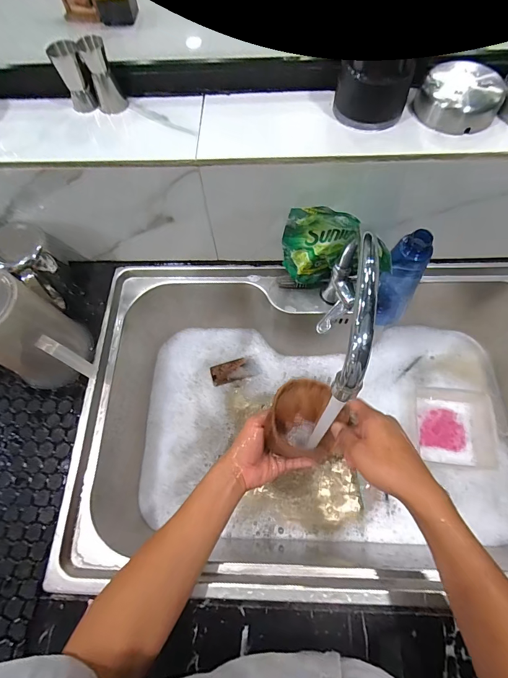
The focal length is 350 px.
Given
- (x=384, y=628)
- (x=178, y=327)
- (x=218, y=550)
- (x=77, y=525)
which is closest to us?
(x=384, y=628)

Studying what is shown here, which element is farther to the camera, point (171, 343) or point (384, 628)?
point (171, 343)

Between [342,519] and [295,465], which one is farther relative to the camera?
[342,519]

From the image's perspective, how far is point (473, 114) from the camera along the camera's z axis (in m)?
0.436

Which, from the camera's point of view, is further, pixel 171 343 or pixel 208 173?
pixel 171 343

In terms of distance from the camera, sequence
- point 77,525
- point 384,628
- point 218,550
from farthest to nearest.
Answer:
point 218,550
point 77,525
point 384,628

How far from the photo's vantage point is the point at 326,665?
1.028 feet

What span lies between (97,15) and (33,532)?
215.7 centimetres

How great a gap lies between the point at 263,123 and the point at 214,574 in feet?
1.943

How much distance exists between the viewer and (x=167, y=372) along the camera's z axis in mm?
740

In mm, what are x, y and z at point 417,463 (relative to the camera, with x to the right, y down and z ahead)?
(172, 131, 368)

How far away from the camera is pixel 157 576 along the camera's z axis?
371mm

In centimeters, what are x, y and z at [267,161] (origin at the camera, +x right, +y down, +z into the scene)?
(1.8, -22.8, 45.0)

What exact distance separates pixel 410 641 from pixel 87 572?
40.3 centimetres

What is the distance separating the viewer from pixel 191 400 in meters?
0.721

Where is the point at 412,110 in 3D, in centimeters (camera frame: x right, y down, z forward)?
(20.8, -29.8, 45.9)

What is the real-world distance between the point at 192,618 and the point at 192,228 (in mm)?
527

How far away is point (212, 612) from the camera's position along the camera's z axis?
0.424 meters

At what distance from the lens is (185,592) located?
1.261 ft

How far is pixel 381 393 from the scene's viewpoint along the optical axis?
2.279 ft

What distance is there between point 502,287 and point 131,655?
29.35 inches

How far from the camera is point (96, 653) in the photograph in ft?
1.048

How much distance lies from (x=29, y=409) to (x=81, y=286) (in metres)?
0.223
